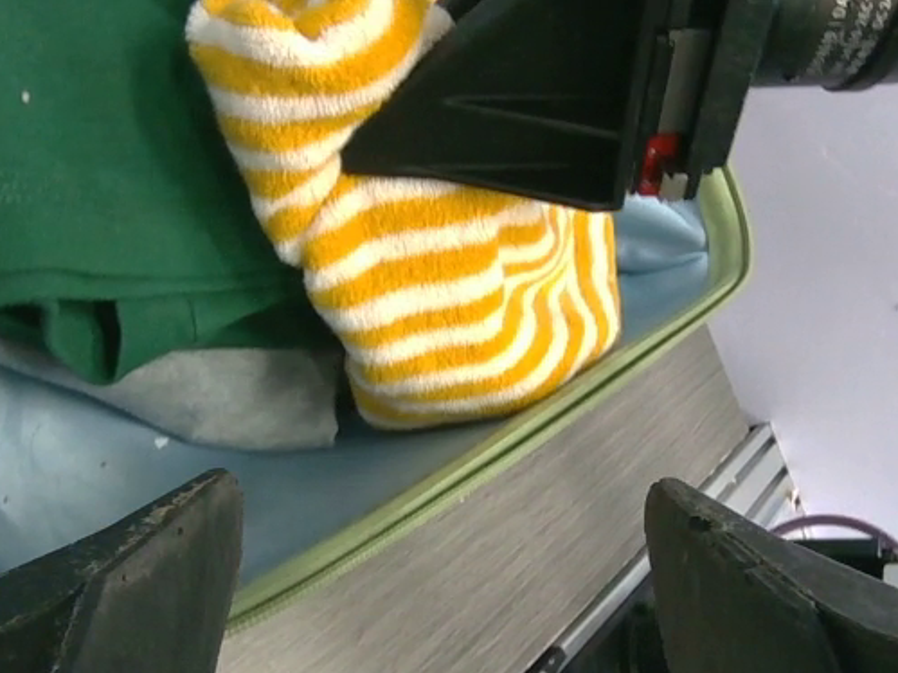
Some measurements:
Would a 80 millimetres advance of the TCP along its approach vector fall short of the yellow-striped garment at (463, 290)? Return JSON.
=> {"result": true}
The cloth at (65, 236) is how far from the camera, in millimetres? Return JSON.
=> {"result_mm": 183}
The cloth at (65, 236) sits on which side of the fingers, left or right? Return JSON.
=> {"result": "left"}
